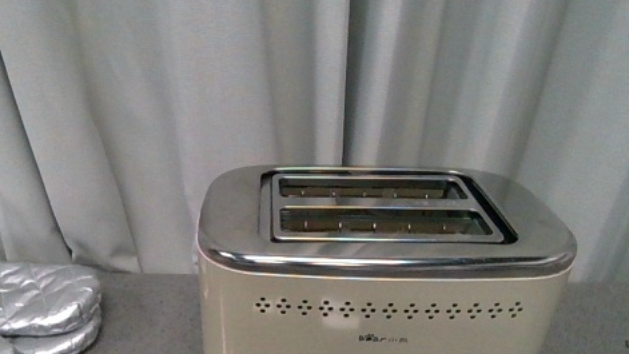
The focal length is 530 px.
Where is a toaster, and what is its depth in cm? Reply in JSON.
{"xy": [385, 310], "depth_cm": 33.1}
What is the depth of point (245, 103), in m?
0.509
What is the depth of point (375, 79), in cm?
51.8
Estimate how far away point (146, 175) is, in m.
0.591
